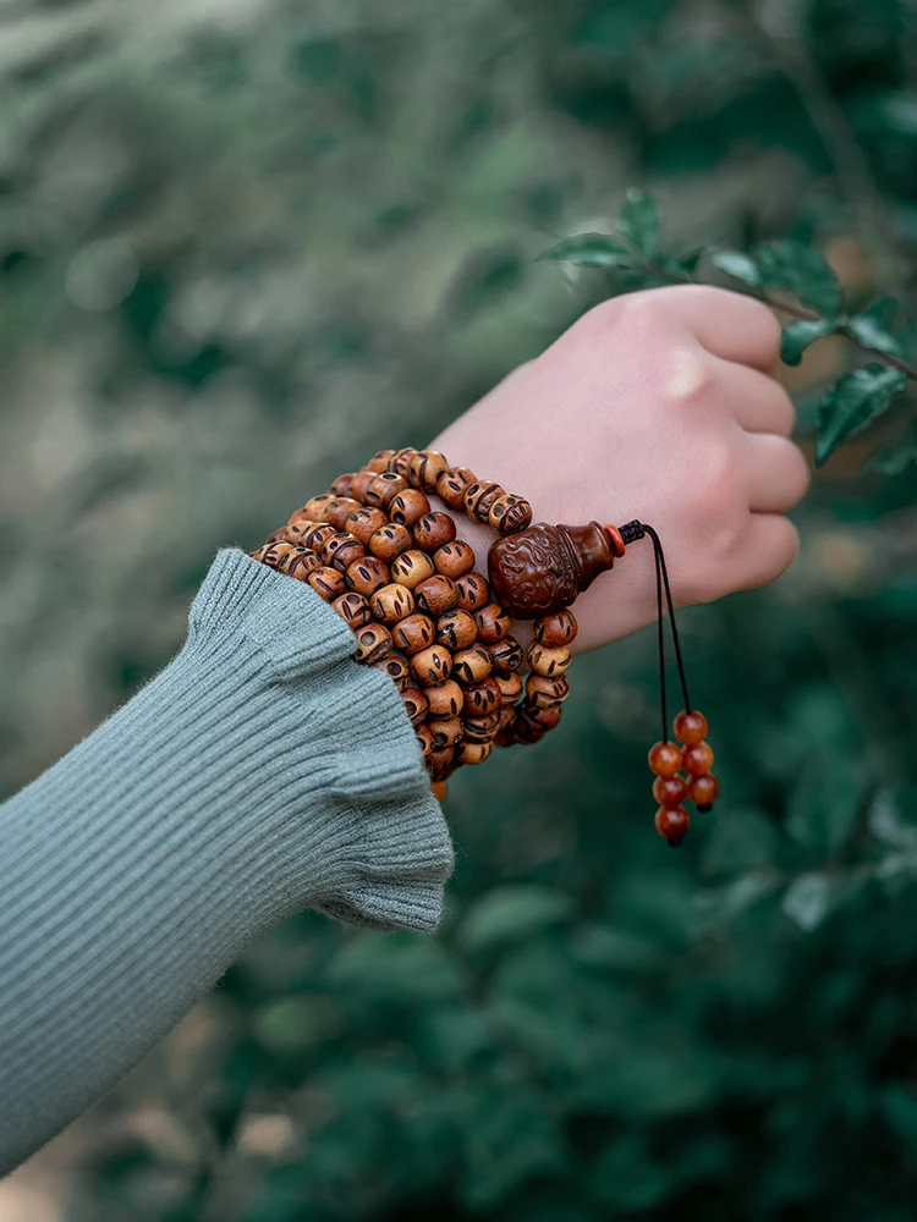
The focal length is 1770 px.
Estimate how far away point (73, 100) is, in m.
0.552
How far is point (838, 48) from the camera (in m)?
0.528
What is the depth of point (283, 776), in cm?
38.8
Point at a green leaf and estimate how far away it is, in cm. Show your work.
Pixel: (591, 252)
Endpoints: (539, 254), (633, 256)
Span in the image = sqrt((633 - 539)^2 + (256 - 254)^2) = 94 px
Actual span: about 2.4 cm
Depth = focal length * actual span / span in the image = 1770 * 2.4 / 94 = 45.2 cm
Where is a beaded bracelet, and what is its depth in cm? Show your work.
Pixel: (473, 614)
Endpoints: (316, 496), (715, 793)
Span in the image = sqrt((715 - 316)^2 + (793 - 496)^2) = 497 px
Actual span: about 11.6 cm
Depth = focal length * actual span / span in the image = 1770 * 11.6 / 497 = 41.3 cm
